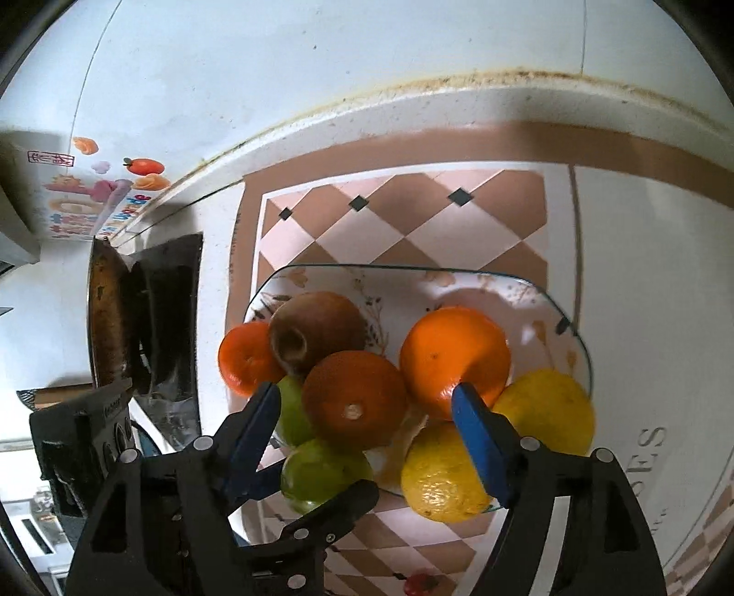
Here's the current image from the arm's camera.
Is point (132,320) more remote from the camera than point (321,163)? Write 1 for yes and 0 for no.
1

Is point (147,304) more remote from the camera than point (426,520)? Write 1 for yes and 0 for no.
1

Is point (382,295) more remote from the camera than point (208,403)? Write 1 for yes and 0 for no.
0

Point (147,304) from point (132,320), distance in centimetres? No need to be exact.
Roughly 4 centimetres

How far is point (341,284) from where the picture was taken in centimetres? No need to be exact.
Roughly 21 centimetres

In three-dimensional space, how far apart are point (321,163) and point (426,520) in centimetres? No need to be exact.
Roughly 34 centimetres

